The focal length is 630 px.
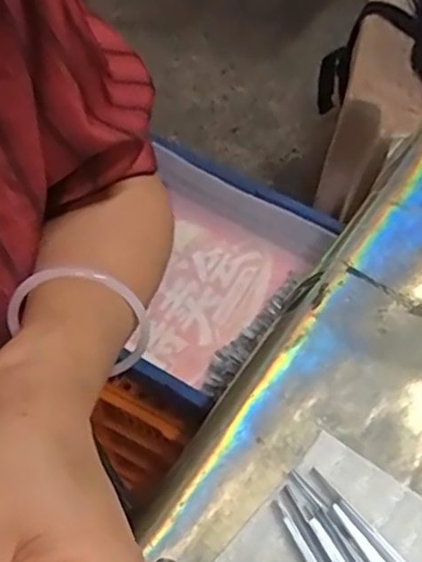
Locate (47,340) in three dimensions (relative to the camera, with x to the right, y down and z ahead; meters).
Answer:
(-0.060, 0.023, 0.238)

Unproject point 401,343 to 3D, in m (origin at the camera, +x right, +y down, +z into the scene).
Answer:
(0.118, 0.039, 0.381)

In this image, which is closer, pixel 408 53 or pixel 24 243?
pixel 24 243

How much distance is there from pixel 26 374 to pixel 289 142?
1273 millimetres

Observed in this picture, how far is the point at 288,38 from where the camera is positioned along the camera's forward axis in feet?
5.719

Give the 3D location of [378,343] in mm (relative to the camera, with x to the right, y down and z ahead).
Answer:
(103, 39, 382)

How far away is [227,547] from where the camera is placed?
0.994ft

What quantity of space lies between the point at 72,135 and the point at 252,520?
0.202 meters

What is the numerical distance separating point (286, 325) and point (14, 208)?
178 mm

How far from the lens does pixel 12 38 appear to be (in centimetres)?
25.4

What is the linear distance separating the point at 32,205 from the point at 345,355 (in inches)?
7.69

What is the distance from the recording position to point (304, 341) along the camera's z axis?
1.235 feet

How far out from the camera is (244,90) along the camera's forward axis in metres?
1.521

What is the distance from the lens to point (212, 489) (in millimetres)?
321

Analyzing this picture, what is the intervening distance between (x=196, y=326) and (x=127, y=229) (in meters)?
0.408

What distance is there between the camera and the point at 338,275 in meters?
0.410

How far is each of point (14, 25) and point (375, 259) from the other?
0.880 feet

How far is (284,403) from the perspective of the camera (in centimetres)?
35.2

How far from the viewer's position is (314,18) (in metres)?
1.761
